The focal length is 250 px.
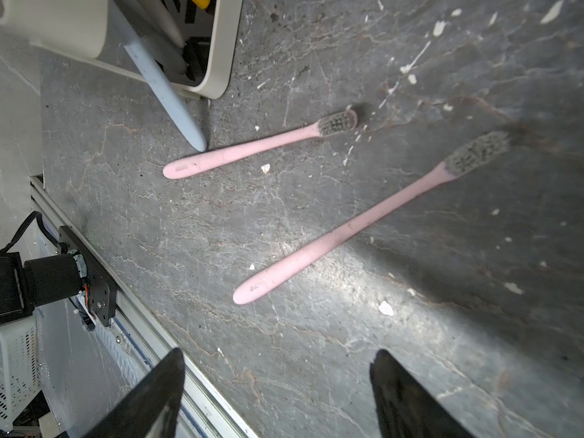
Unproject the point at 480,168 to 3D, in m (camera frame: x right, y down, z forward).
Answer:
(0.083, -0.021, 0.112)

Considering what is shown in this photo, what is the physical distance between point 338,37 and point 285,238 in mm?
116

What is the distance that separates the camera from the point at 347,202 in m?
0.145

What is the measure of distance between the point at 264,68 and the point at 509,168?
14.5 centimetres

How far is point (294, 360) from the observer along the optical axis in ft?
0.584

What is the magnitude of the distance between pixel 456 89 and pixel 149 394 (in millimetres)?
156

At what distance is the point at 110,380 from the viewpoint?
0.371 m

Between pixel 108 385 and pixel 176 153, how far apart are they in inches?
15.09

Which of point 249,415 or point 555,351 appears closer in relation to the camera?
point 555,351

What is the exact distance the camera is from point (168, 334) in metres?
0.270

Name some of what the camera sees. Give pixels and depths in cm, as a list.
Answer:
- blue-grey toothbrush (164,87): 16.4 cm
- toothbrush holder (223,57): 17.0 cm
- tabletop (437,303): 12.6 cm

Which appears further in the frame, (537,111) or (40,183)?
(40,183)

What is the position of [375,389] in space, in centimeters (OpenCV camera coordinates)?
(3.1, 6.0, 9.4)

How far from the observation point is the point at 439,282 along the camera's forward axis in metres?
0.125

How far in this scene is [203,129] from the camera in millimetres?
203

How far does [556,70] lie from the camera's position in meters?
0.097

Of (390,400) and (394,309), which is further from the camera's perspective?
(394,309)

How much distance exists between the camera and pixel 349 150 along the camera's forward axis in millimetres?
141
